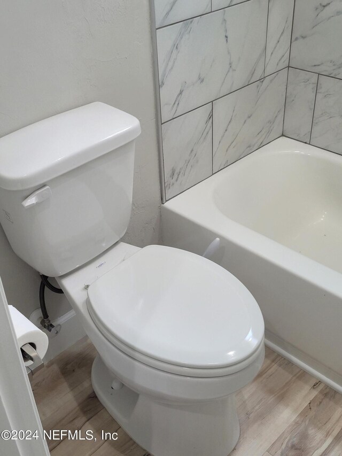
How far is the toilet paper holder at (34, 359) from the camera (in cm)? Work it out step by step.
Edges: (26, 343), (35, 373)
Physical size ≈ 3.8 cm
Size in the image = √((35 − 26)² + (373 − 343)²) = 31 px
Focal length ≈ 470 px
Depth = focal length × physical size / size in the image = 470 × 3.8 / 31 = 57.6 cm
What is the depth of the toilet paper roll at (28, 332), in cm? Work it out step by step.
Edges: (8, 305), (29, 366)
Physical size ≈ 7.8 cm
Size in the image = √((29 − 8)² + (366 − 305)²) = 65 px
Depth = focal length × physical size / size in the image = 470 × 7.8 / 65 = 56.4 cm
